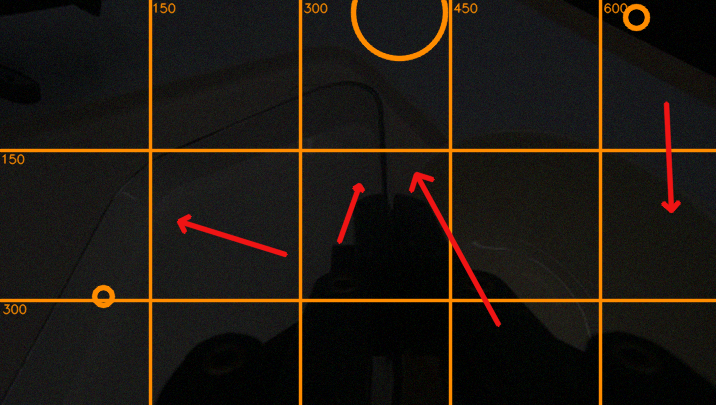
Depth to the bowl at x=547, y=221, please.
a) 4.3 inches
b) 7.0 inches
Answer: b) 7.0 inches
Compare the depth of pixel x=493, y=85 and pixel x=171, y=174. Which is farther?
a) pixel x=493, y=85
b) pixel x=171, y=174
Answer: a) pixel x=493, y=85
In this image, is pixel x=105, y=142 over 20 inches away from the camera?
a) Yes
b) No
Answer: b) No
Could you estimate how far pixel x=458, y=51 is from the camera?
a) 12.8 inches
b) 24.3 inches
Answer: a) 12.8 inches
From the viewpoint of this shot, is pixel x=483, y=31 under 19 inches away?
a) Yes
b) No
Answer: a) Yes
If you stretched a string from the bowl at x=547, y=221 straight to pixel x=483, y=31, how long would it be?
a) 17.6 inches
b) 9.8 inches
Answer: b) 9.8 inches
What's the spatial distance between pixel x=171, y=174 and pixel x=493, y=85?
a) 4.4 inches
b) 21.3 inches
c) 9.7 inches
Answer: c) 9.7 inches
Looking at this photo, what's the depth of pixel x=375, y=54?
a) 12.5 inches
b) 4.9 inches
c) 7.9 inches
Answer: a) 12.5 inches
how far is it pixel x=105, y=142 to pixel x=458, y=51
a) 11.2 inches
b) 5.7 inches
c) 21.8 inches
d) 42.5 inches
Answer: a) 11.2 inches
